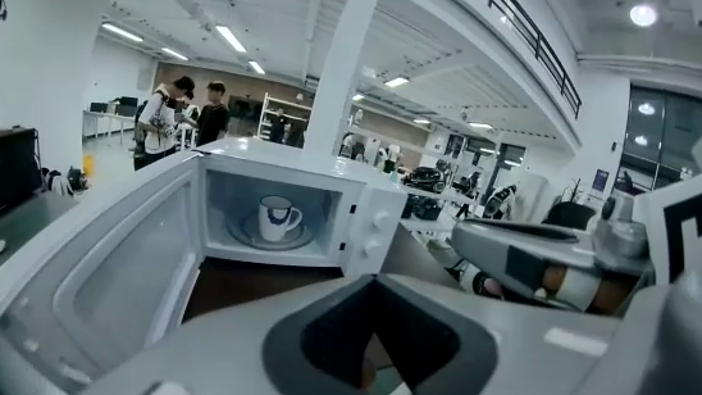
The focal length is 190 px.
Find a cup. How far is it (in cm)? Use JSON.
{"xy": [278, 216], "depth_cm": 39.4}
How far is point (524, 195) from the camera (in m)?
4.002
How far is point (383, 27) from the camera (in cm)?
208.3
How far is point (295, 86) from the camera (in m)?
5.007
